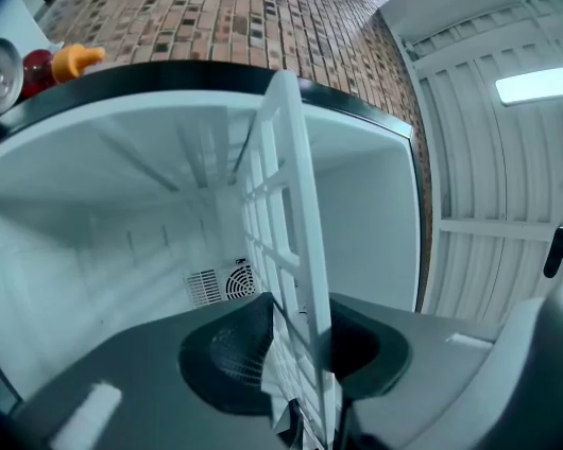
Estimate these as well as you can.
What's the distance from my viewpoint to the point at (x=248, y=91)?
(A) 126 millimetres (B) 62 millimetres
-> (B)
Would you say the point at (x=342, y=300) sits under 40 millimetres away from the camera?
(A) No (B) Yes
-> (A)
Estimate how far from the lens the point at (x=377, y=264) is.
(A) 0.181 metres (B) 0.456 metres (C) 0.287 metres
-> (A)
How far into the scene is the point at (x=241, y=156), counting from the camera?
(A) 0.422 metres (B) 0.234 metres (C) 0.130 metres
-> (C)
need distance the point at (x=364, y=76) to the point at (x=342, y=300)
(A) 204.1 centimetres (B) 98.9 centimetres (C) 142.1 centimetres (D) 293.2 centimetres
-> (B)
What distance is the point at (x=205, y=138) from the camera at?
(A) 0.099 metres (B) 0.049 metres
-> (A)
